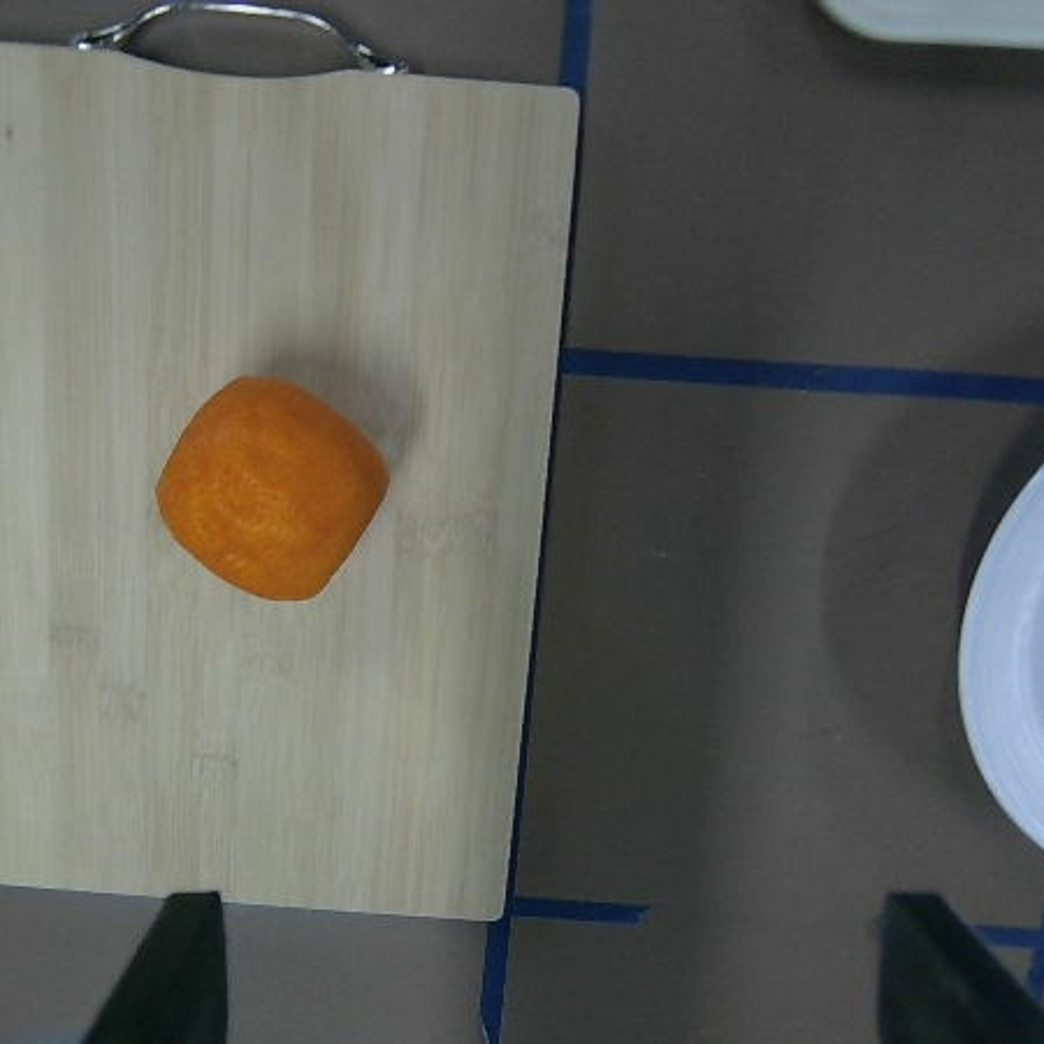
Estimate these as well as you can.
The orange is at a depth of 12.3in.
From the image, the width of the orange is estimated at 2.5in.
